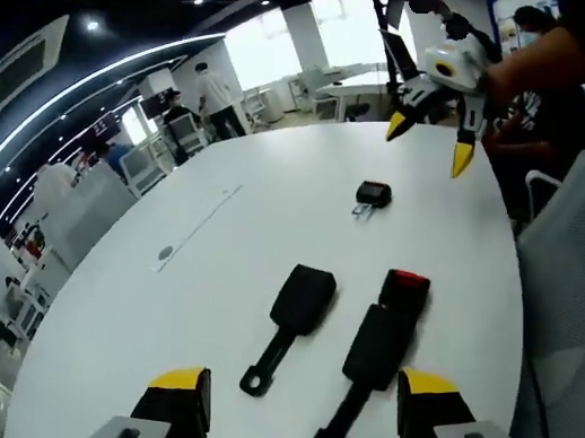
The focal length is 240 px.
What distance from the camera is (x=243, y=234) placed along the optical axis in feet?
1.363

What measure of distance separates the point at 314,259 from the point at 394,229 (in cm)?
12.4

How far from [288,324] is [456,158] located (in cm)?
29.0

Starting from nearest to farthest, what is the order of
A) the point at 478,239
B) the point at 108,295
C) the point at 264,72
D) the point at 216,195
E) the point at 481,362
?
1. the point at 481,362
2. the point at 478,239
3. the point at 108,295
4. the point at 216,195
5. the point at 264,72

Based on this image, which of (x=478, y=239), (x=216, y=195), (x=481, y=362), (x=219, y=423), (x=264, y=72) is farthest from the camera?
(x=264, y=72)

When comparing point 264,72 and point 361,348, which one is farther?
point 264,72

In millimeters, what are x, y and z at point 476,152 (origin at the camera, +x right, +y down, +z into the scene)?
(437, -182, 444)

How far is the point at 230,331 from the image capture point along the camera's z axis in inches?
10.39

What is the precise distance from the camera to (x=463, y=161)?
9.63 inches

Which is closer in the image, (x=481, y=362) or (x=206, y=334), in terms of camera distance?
(x=481, y=362)

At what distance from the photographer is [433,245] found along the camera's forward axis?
0.281 metres

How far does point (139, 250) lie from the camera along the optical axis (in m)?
0.505

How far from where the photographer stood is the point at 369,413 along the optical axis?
0.498ft

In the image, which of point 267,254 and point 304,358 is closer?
point 304,358

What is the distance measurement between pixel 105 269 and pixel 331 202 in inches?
23.87

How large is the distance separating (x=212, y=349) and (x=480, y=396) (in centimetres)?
30.3

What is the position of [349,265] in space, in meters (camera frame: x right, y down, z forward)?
(0.073, 0.059, 0.296)

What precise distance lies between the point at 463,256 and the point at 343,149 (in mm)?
416

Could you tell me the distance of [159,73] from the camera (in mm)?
3554

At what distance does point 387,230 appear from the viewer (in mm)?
325

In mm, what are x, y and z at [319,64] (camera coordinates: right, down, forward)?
(433, -2795, 3653)

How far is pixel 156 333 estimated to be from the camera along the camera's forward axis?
28.9 cm

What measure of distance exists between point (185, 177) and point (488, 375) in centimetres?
93.1
